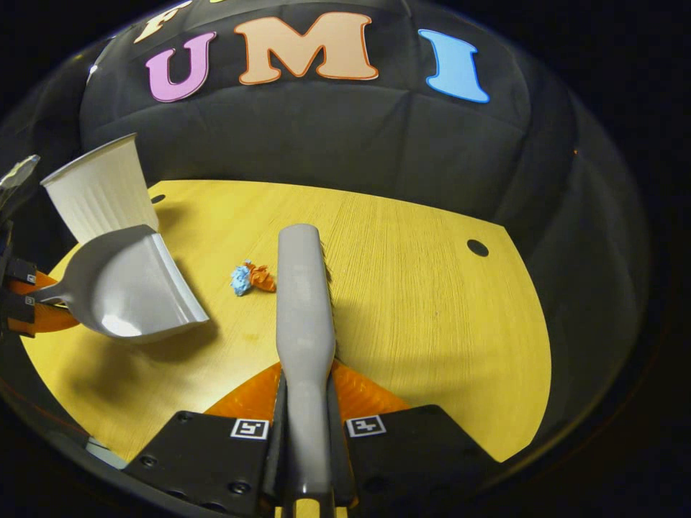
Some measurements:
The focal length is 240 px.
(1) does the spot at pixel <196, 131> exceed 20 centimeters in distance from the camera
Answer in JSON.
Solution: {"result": true}
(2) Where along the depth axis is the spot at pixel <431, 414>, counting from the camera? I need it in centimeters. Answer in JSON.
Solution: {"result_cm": 6.6}
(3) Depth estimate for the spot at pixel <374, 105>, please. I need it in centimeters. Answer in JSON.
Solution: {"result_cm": 41.0}
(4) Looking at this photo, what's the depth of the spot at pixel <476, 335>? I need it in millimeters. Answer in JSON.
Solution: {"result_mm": 281}
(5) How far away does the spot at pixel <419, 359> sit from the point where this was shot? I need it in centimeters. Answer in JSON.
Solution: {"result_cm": 24.9}
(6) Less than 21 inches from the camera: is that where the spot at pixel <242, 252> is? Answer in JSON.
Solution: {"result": true}
